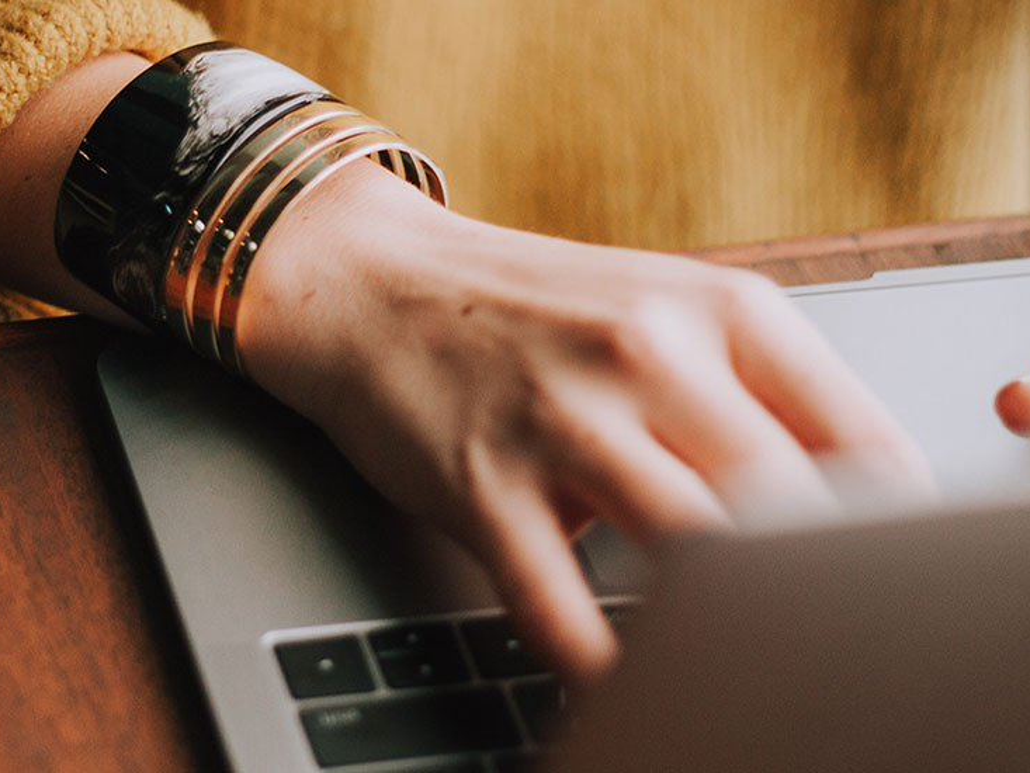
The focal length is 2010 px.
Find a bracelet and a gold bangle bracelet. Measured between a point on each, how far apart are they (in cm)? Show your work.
Bracelet: pixel (205, 186), depth: about 42.0 cm
Gold bangle bracelet: pixel (262, 207), depth: about 42.3 cm
Offset across the image: about 1.2 cm
Depth offset = 42.3 - 42.0 = 0.3 cm
Straight-line distance = sqrt(offset across the image^2 + depth offset^2) = sqrt(1.2^2 + 0.3^2) = 1.2 cm
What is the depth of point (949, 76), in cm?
63.2
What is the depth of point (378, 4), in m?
0.575
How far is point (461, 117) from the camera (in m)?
0.614
